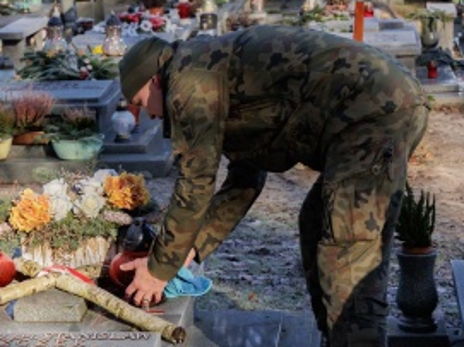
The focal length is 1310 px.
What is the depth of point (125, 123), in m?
11.08
